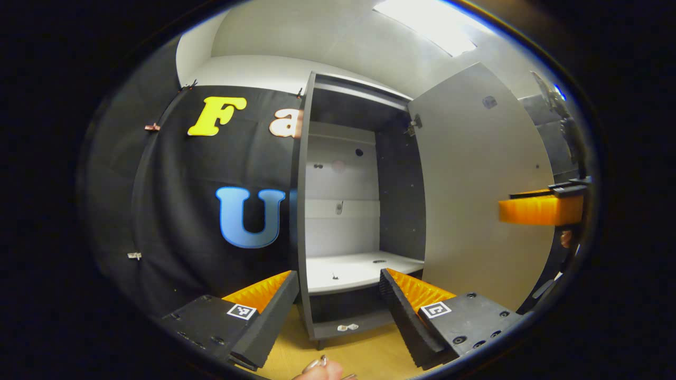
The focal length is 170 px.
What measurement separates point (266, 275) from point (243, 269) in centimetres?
11.7

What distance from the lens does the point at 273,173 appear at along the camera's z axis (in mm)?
758

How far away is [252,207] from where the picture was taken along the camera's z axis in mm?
684

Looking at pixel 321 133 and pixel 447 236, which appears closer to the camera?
pixel 447 236

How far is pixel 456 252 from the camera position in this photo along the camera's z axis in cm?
32.3

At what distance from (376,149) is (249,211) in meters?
0.661

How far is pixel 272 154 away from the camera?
2.541 ft

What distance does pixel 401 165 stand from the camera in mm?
573

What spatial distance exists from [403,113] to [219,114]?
893 millimetres

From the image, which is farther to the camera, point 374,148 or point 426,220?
point 374,148

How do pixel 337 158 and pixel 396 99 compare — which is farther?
pixel 337 158

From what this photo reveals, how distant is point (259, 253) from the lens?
0.659 m

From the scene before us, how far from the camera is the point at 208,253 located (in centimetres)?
55.3

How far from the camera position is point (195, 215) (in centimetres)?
55.3

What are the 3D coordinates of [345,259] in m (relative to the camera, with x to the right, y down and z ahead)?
(0.033, 0.268, 0.541)

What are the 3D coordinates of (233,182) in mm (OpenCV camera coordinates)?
(-464, -45, 660)

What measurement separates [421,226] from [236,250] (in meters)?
0.742

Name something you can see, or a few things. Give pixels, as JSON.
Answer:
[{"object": "bench", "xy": [365, 353]}]
